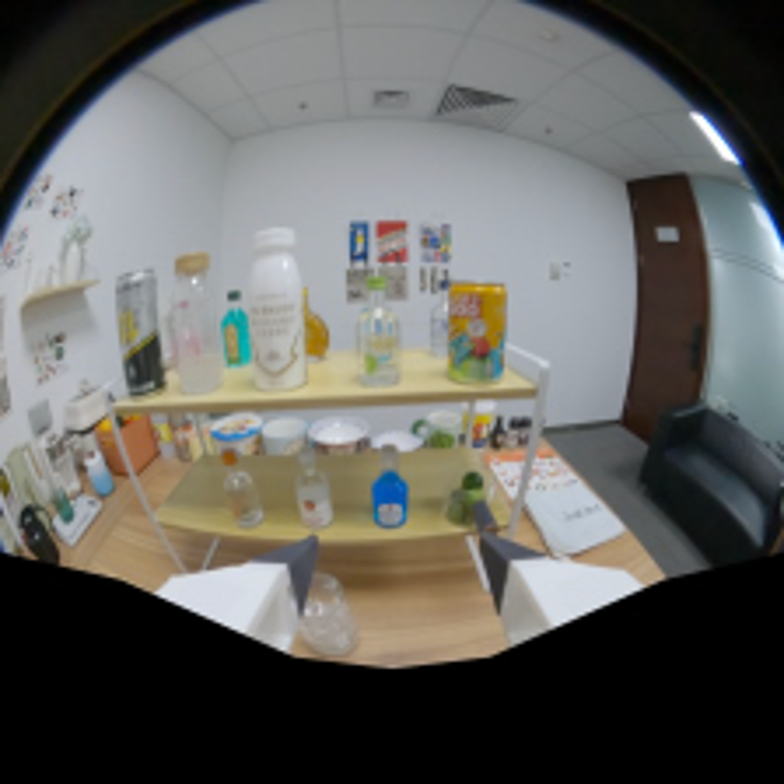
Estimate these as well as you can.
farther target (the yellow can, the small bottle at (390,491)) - the small bottle
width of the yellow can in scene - 51 mm
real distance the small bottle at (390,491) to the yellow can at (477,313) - 200 mm
